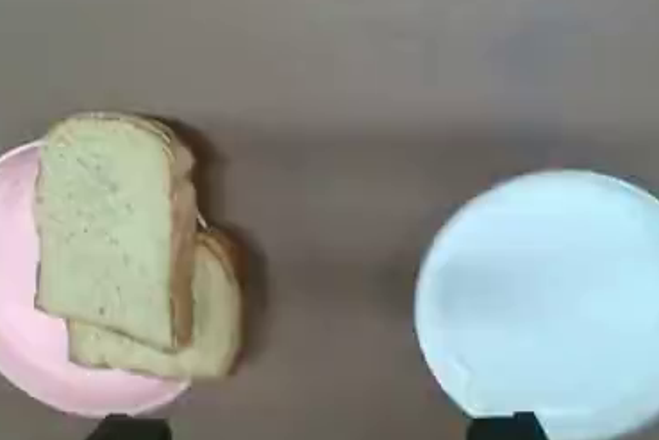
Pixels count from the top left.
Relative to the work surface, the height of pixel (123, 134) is 5.5 centimeters.
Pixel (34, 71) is 0.0 centimeters above the work surface.
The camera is 44.6 centimeters above the work surface.
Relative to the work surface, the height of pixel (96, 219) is 4.7 centimeters.
